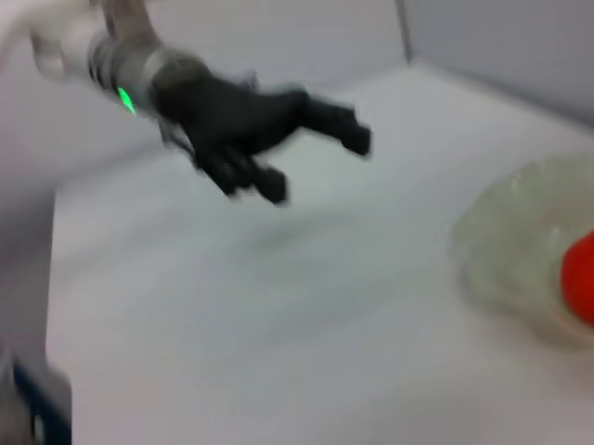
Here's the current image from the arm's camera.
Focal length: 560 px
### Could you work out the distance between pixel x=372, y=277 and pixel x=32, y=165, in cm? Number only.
53.6

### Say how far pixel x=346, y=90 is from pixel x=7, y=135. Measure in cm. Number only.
50.3

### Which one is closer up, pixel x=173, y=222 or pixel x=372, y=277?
pixel x=372, y=277

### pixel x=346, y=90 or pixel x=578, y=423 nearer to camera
pixel x=578, y=423

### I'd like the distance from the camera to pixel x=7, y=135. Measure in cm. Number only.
76.4

